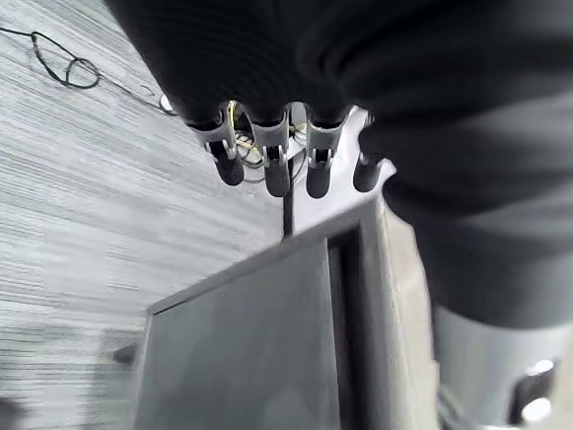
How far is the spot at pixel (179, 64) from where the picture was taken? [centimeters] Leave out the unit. 6.7
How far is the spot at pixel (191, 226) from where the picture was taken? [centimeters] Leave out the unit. 74.2
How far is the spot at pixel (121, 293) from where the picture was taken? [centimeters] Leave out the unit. 59.0
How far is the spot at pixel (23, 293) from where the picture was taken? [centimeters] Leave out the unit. 49.6
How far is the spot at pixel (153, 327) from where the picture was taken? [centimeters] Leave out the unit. 41.8
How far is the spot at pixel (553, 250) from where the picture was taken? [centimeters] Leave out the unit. 4.7
